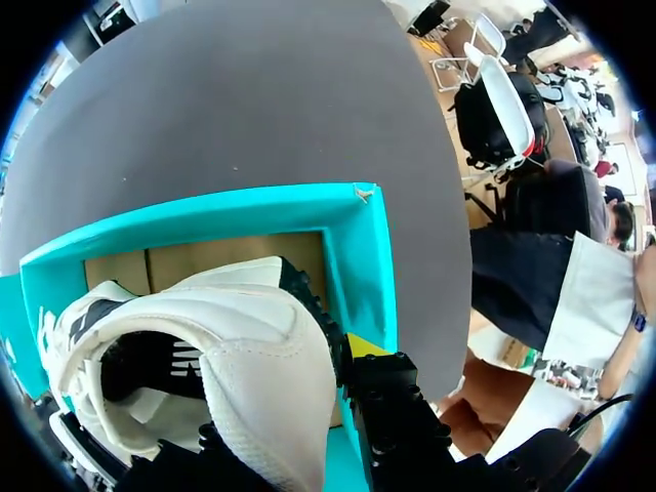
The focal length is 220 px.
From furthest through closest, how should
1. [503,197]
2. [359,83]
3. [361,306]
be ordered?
[503,197] → [359,83] → [361,306]

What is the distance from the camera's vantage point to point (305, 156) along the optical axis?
9.25 inches

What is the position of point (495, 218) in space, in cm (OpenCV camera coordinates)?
(109.2, -20.9, 107.1)

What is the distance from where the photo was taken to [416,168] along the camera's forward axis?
267 millimetres

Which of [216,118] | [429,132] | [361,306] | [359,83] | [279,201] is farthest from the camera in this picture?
[429,132]

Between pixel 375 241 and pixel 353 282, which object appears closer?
pixel 375 241

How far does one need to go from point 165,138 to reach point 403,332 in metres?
0.41

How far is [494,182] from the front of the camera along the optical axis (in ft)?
3.97

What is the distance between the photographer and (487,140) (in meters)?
0.59

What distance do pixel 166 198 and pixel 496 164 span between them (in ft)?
3.53

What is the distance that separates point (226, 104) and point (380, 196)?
0.823 feet

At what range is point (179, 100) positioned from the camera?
7.67 inches

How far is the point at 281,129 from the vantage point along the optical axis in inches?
8.97

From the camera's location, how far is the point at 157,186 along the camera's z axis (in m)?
0.20

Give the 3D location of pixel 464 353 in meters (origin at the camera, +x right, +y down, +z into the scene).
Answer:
(0.250, 0.183, 0.300)

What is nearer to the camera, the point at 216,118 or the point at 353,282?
the point at 353,282

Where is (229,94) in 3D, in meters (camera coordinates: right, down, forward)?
(-0.128, -0.207, 0.211)

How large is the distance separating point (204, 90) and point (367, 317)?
1.098 ft

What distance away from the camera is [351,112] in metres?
0.25

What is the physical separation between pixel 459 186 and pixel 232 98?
35.6 cm

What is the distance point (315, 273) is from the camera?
0.773 feet

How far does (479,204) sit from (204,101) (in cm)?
147.2

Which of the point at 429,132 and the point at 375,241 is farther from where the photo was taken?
the point at 429,132
